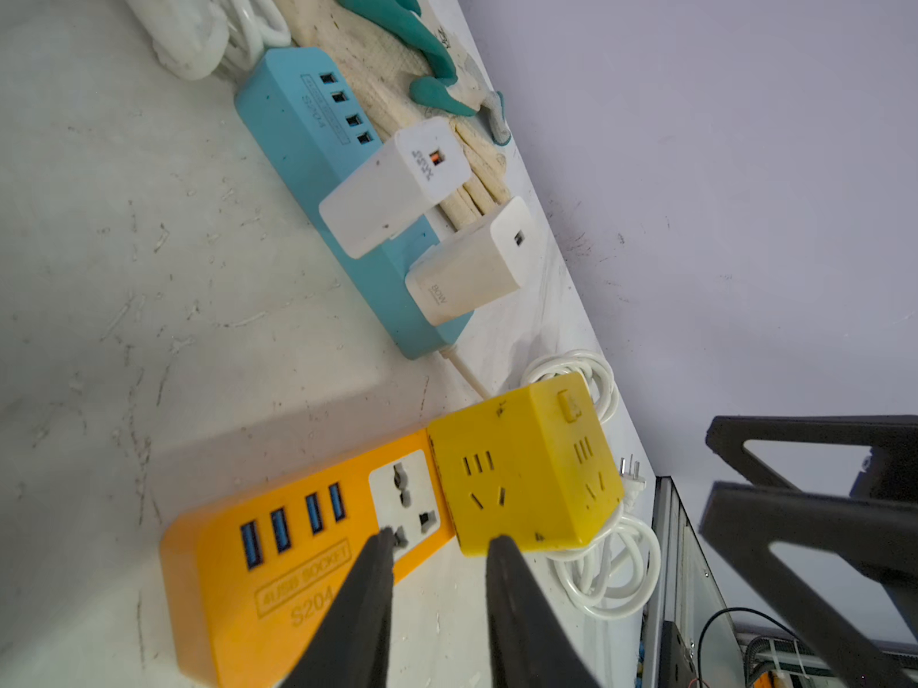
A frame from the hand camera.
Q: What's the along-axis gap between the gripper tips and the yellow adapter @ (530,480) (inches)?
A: 2.0 in
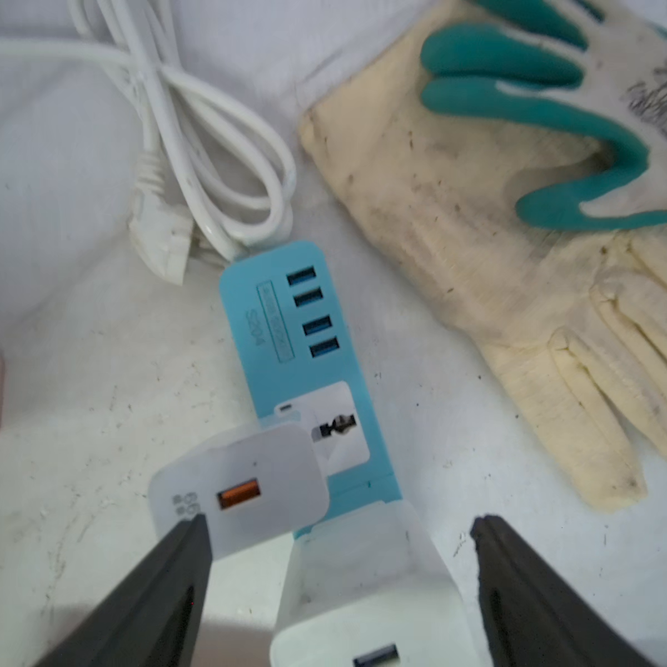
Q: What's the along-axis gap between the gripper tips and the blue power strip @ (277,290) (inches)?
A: 3.6 in
